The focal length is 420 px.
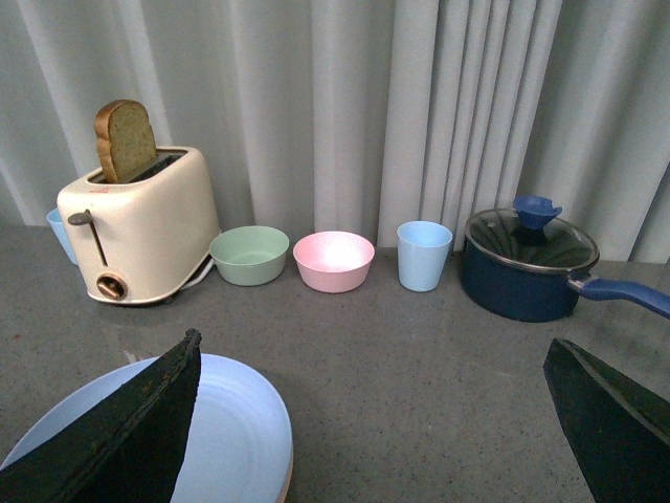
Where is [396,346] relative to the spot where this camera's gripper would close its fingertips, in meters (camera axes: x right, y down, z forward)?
(0.065, 0.085, 0.400)

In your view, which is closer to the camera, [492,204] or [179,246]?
[179,246]

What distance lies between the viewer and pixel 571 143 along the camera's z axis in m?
0.594

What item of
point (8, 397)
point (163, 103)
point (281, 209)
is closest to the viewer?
point (8, 397)

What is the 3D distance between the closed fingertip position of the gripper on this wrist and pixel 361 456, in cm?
31.4

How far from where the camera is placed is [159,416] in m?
0.080

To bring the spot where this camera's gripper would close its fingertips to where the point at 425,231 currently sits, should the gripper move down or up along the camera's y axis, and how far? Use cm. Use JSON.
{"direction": "up", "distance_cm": 6.0}

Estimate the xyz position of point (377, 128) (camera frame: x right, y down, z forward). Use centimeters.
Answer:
(6.4, -19.6, 63.8)

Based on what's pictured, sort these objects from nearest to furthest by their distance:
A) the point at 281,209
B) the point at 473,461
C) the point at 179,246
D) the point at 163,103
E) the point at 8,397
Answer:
the point at 473,461 → the point at 8,397 → the point at 179,246 → the point at 163,103 → the point at 281,209

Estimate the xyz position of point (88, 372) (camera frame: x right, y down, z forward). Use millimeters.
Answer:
(-275, 129, 460)

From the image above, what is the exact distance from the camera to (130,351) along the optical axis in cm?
48.7

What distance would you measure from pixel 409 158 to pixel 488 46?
174 millimetres

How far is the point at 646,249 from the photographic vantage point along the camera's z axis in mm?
669

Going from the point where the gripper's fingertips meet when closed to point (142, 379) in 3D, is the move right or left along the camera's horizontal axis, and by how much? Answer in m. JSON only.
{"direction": "left", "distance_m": 0.045}

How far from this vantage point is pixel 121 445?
69 mm

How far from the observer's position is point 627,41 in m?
0.520

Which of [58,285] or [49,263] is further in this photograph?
[49,263]

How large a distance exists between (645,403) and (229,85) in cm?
64.2

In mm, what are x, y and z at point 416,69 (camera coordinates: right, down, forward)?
(106, -246, 546)

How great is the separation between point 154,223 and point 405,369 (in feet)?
1.141

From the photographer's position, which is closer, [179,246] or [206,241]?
[179,246]

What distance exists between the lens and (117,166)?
1.756 ft

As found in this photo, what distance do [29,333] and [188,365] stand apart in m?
0.549

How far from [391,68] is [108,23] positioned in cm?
41.7

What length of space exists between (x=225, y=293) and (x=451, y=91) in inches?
16.37

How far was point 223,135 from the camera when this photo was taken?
673 millimetres

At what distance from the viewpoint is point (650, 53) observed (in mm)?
544
